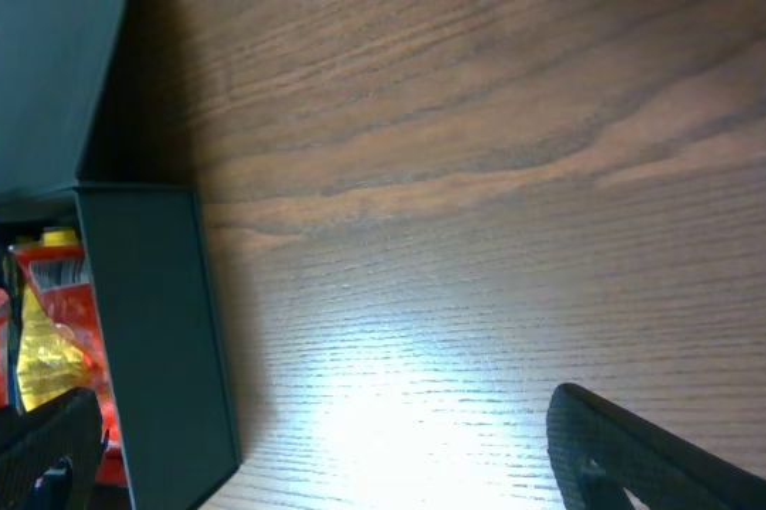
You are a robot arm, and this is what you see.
Operator: What forward distance along the tool axis separates the fingertips from the box at x=7, y=165?
a: 162 millimeters
b: 257 millimeters
c: 407 millimeters
Robot: a
Operator: Give the up/down error between the gripper's forward axis and the box at x=7, y=165, measured in the wrist camera view. Roughly is fine.
Robot: 14 millimeters up.
Operator: Looking at the image, does the box at x=7, y=165 sit to the right of the end effector?
a: No
b: Yes
Robot: a
